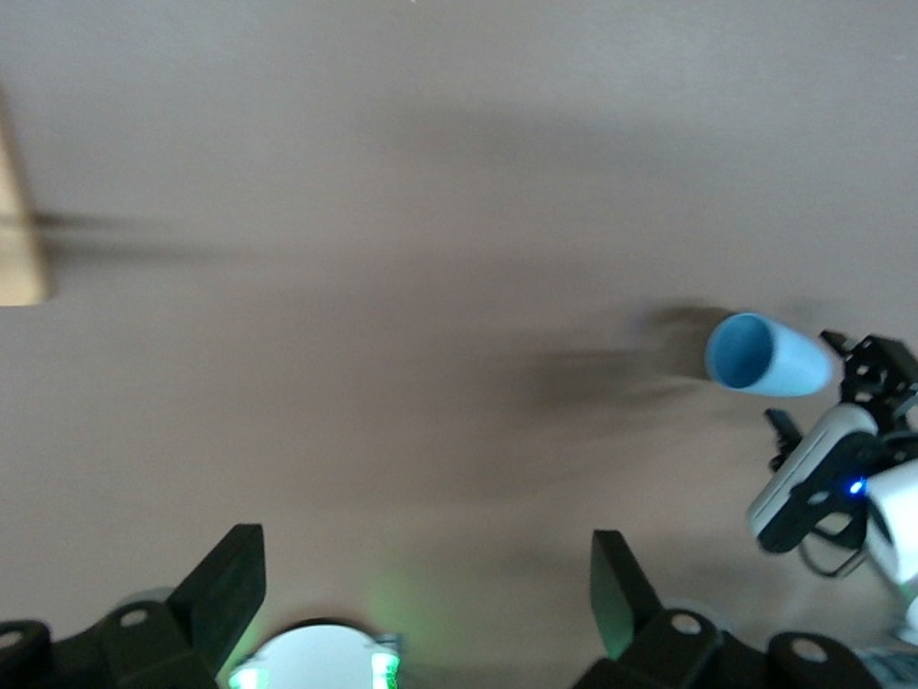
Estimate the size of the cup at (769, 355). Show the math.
Actual span ~ 13.2 cm
Edge pixels: (708, 345), (831, 366)
Span in the image = sqrt((831 - 708)**2 + (366 - 345)**2) = 125 px
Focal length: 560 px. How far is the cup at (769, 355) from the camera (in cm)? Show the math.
Depth = focal length * actual span / span in the image = 560 * 13.2 / 125 = 59.1 cm
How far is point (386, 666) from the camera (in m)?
0.677
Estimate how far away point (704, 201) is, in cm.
50.8
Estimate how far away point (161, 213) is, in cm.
41.4
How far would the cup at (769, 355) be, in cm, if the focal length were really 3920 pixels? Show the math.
Depth = focal length * actual span / span in the image = 3920 * 13.2 / 125 = 414.0 cm
